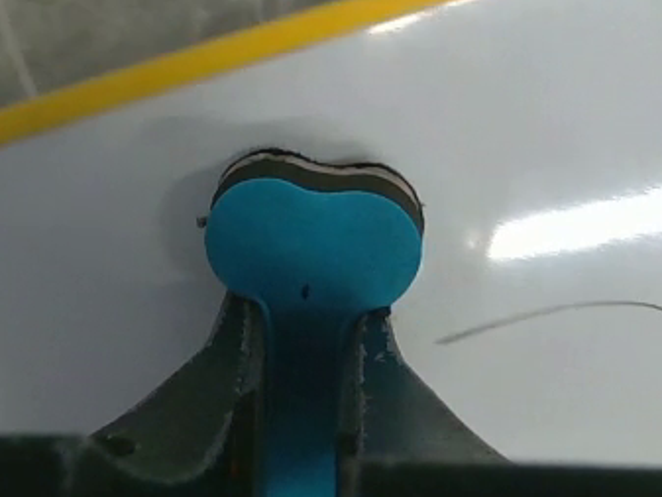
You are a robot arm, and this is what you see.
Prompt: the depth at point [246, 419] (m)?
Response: 0.09 metres

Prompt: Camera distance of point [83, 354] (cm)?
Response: 15 centimetres

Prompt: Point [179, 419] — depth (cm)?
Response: 9 centimetres

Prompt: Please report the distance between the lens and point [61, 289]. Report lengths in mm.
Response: 143 millimetres

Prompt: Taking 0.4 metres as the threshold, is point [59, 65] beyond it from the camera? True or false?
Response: false

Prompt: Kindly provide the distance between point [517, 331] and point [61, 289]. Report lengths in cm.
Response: 9 centimetres

